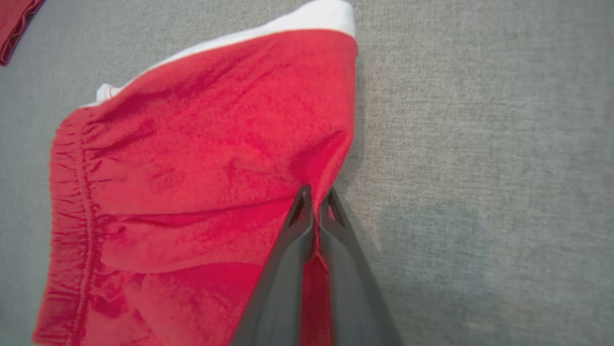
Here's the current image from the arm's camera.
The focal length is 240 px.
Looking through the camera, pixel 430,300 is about 92 mm away.
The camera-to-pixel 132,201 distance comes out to 120 mm.
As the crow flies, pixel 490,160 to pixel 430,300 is 61 mm.
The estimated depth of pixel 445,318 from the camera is 90 mm.
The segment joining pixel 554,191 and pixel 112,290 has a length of 221 mm.
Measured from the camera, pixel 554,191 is 85 mm away.
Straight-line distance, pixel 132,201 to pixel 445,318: 153 mm.
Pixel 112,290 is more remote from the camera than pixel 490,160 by 39 mm.
